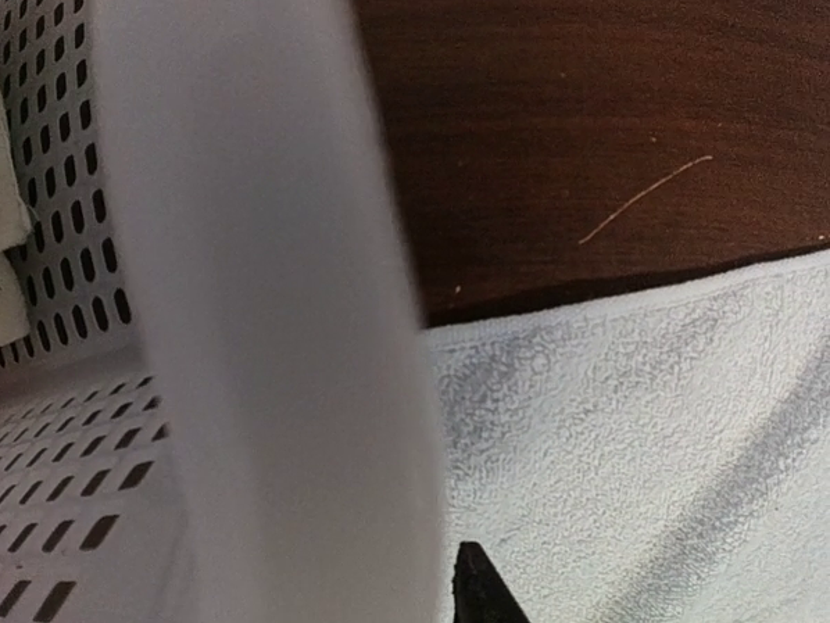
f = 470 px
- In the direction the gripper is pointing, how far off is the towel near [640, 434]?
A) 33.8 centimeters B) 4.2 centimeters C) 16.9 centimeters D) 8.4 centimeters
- B
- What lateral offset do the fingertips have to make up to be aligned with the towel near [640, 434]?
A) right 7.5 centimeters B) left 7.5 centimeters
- A
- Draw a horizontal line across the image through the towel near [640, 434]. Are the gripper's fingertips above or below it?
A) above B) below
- B
